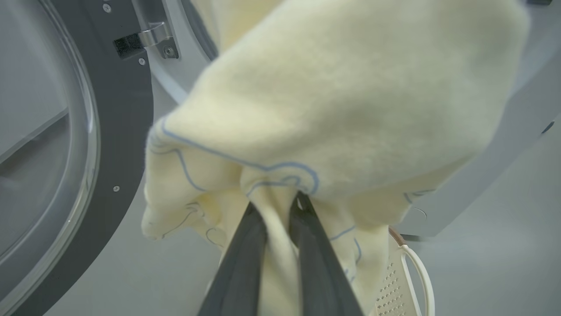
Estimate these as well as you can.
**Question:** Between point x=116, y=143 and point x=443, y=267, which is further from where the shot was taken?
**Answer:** Point x=443, y=267.

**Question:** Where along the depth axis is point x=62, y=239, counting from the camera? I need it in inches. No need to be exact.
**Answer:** 5 in.

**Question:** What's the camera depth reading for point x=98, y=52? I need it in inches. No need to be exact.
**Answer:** 7 in.

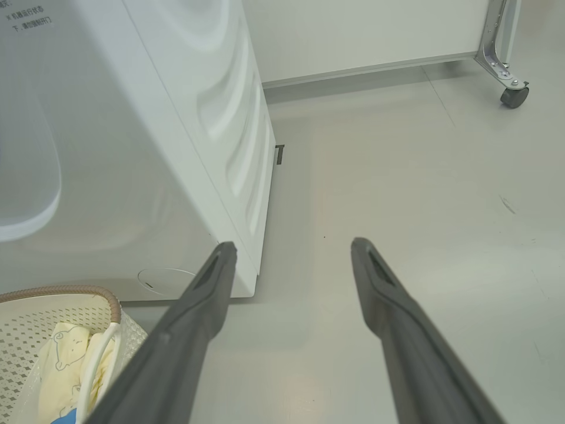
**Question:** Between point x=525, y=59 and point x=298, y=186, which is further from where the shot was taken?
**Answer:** Point x=525, y=59.

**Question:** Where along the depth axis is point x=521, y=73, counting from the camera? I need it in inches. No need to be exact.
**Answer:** 30 in.

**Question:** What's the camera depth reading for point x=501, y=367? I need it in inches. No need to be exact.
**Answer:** 14 in.

